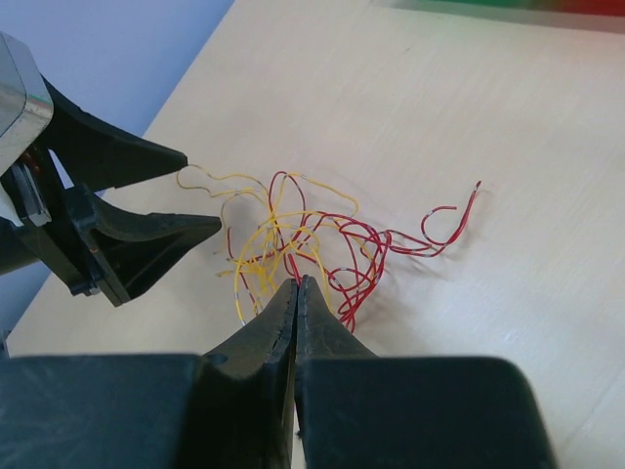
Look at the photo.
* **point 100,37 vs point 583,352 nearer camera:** Point 583,352.
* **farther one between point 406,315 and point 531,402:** Point 406,315.
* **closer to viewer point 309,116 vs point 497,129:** Point 497,129.
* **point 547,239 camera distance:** 8 inches.
